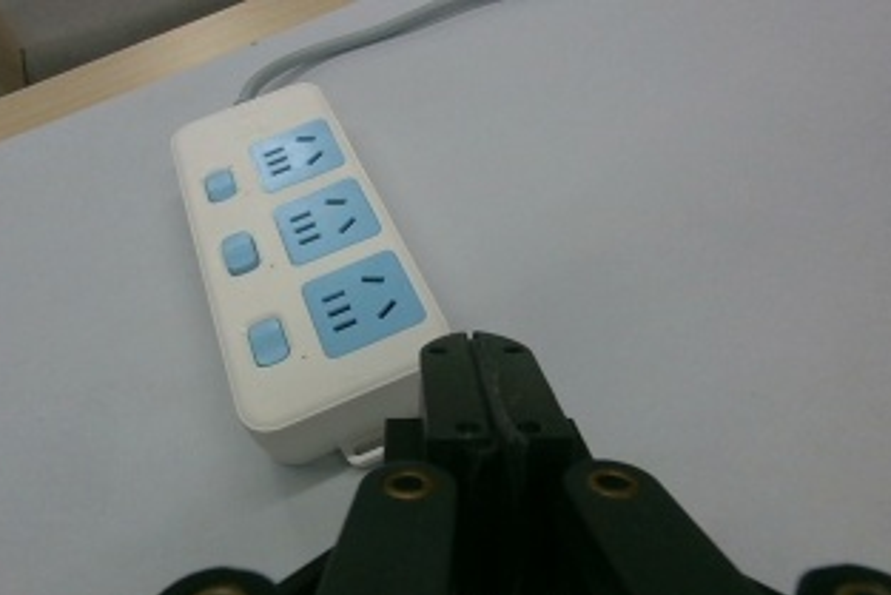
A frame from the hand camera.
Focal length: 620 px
**Question:** i wonder if the power strip is wider than 1.5in
Reply YES or NO.
**Answer:** YES

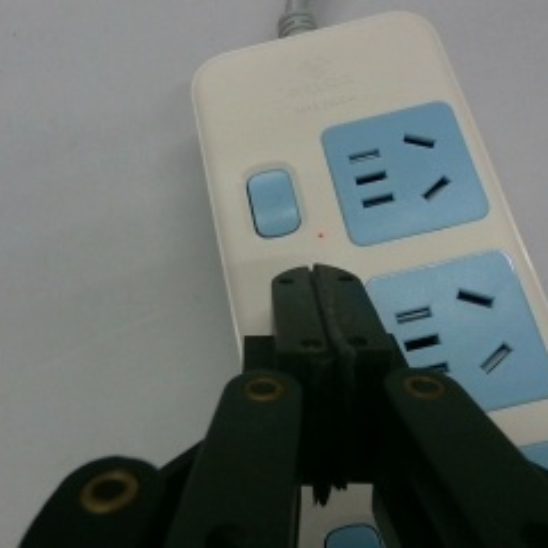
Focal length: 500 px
**Question:** i wonder if the blue switch is wider than 0.84in
Reply YES or NO.
**Answer:** NO

